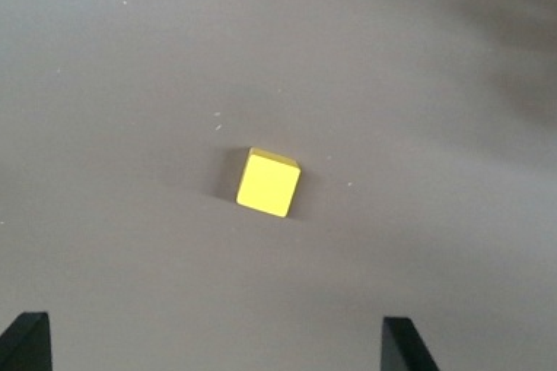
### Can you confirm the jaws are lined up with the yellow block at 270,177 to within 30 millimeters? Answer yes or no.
No.

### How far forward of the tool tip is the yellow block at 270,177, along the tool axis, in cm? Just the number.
36.7

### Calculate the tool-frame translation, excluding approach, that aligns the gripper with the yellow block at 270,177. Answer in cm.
right: 2.5, then down: 3.2

